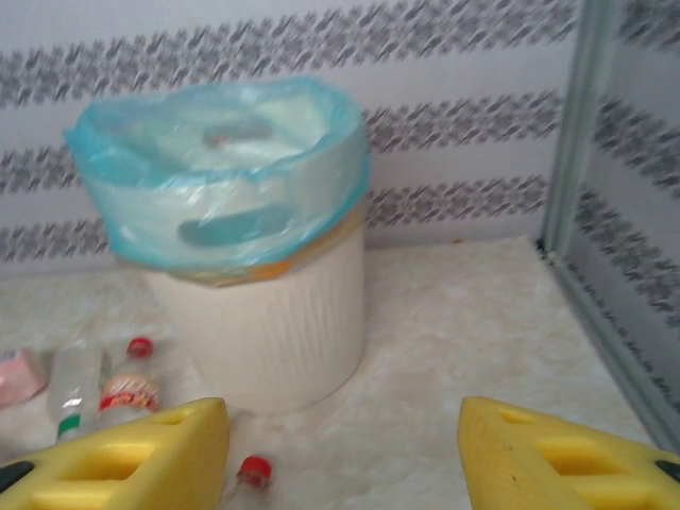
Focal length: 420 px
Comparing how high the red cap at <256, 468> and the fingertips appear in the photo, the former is lower.
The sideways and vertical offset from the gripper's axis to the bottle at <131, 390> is 9.1 inches to the left and 10.2 inches down.
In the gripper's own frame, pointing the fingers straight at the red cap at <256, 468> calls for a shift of 3.2 inches to the left and 11.1 inches down.
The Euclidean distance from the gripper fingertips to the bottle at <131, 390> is 17.7 inches.
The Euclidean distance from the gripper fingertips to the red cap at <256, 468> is 14.1 inches.
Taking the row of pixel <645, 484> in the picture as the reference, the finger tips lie above it.
